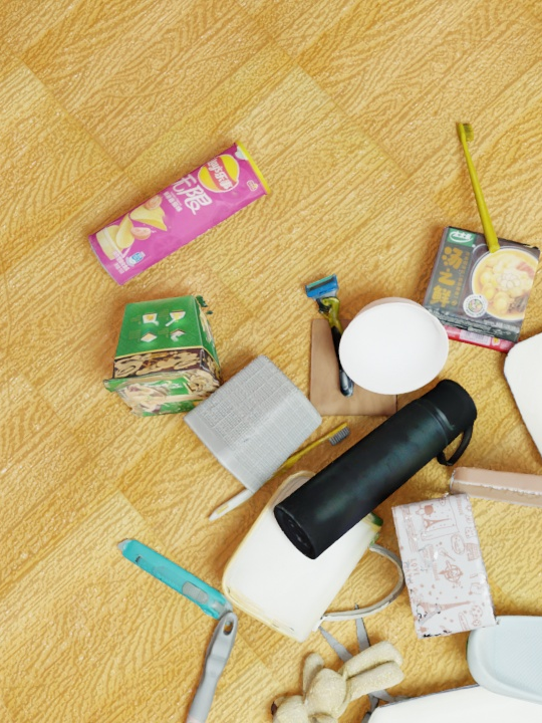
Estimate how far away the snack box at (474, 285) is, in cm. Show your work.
Opposite edges: (501, 238), (473, 338)
Real span parallel to the image plane ≈ 11.7 cm
Span in pixels = √((501 − 473)² + (338 − 238)²) = 104 px
Focal length ≈ 920 px
Depth = focal length × real span / span in pixels = 920 × 11.7 / 104 = 103.5 cm
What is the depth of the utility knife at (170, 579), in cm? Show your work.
Opposite edges: (123, 540), (227, 612)
Real span parallel to the image plane ≈ 14.2 cm
Span in pixels = √((227 − 123)² + (612 − 540)²) = 126 px
Depth = focal length × real span / span in pixels = 920 × 14.2 / 126 = 103.7 cm
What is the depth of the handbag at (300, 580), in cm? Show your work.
Opposite edges: (261, 511), (393, 601)
Real span parallel to the image plane ≈ 17.5 cm
Span in pixels = √((393 − 261)² + (601 − 511)²) = 160 px
Depth = focal length × real span / span in pixels = 920 × 17.5 / 160 = 100.6 cm
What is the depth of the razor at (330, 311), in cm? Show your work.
Opposite edges: (319, 279), (349, 396)
Real span parallel to the image plane ≈ 13.8 cm
Span in pixels = √((349 − 319)² + (396 − 279)²) = 121 px
Depth = focal length × real span / span in pixels = 920 × 13.8 / 121 = 104.9 cm
